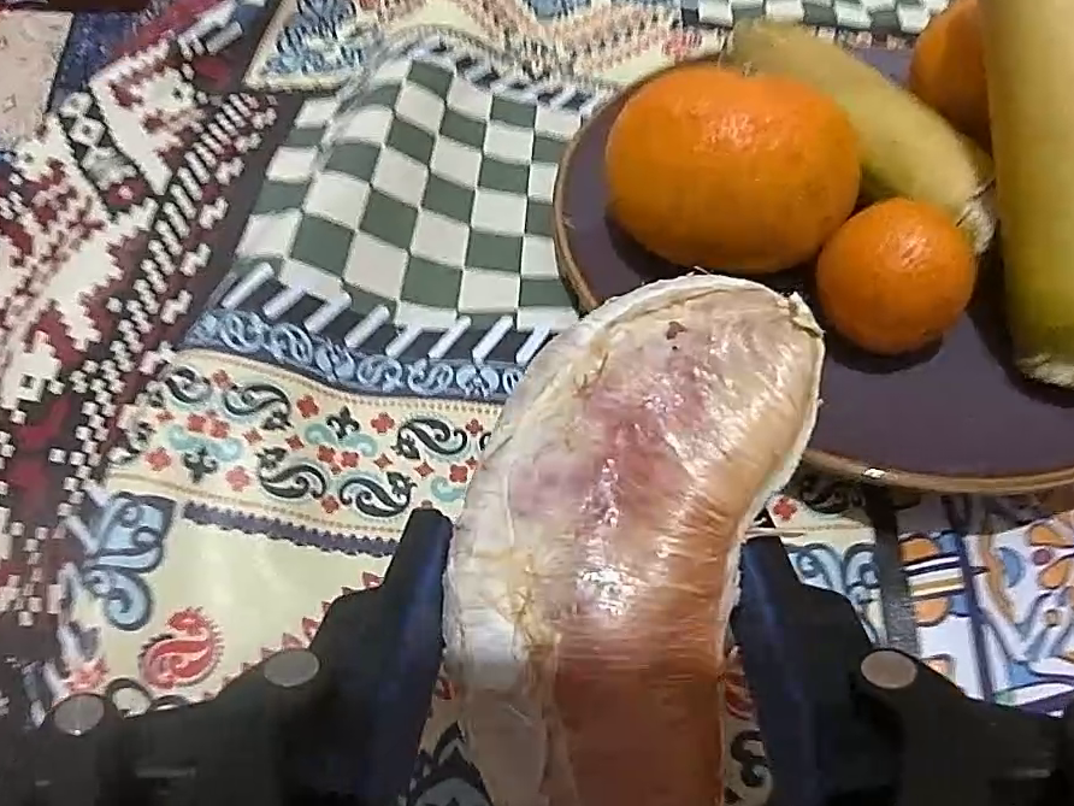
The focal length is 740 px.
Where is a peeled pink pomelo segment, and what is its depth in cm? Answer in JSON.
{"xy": [661, 419], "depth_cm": 10.9}
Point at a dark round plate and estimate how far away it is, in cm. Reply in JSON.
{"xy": [955, 419], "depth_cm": 15.0}
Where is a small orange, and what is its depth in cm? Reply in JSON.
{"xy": [895, 274], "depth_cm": 14.9}
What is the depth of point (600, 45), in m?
0.263
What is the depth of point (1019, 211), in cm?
14.7
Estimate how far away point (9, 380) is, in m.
0.154
